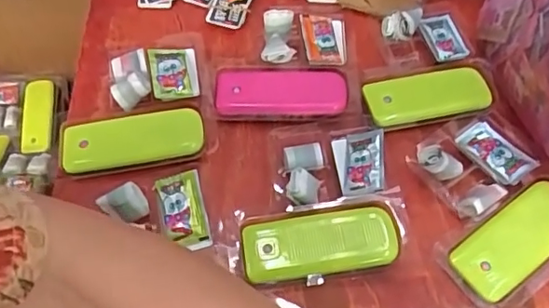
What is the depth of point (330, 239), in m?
0.37
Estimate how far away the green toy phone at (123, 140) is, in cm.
41.4
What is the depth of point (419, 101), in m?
0.43
